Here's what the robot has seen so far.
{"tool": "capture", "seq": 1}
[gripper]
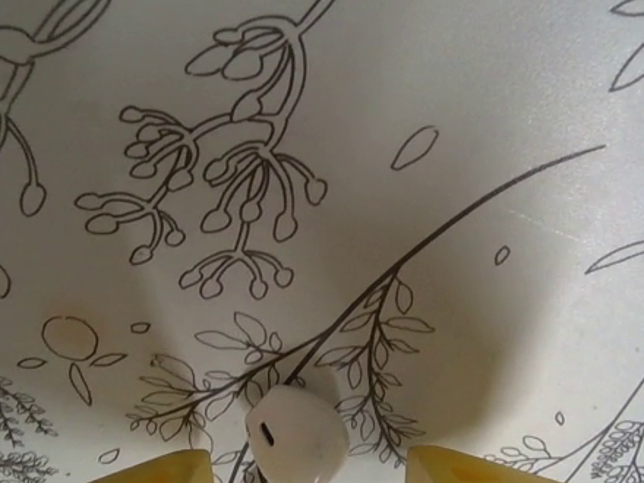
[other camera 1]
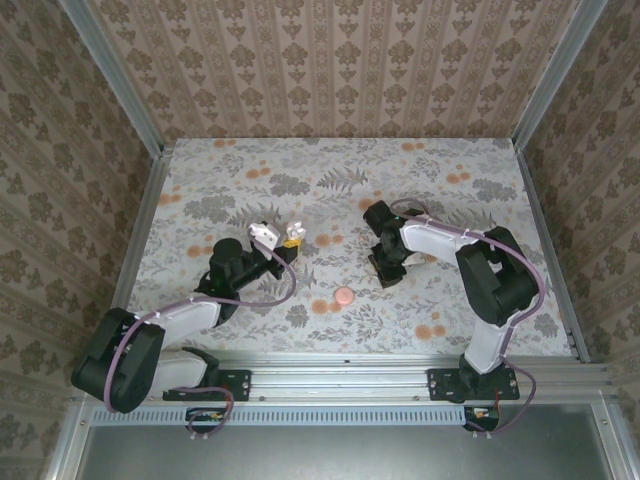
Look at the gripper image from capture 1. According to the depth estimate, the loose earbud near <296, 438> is 8.4 centimeters from the camera.
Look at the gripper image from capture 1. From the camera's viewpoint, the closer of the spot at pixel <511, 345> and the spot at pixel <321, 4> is the spot at pixel <321, 4>.
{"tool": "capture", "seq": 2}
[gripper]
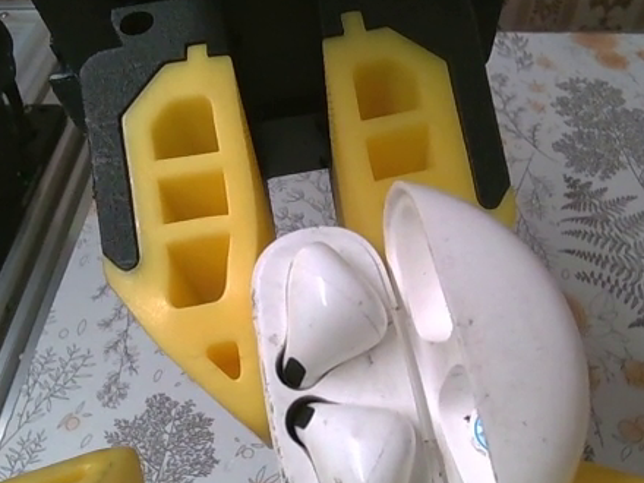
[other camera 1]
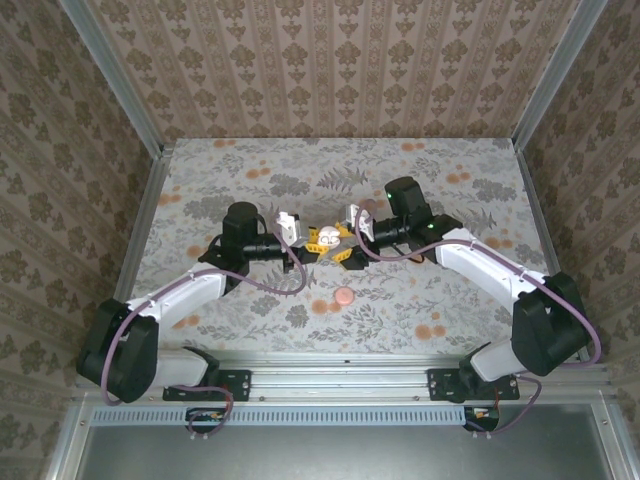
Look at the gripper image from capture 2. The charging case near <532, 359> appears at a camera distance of 6.2 centimeters.
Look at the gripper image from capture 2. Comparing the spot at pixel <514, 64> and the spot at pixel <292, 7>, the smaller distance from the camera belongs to the spot at pixel <292, 7>.
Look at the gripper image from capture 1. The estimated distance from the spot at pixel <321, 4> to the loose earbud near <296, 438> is 5.9 centimeters.
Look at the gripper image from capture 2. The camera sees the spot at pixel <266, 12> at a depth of 11.5 centimeters.
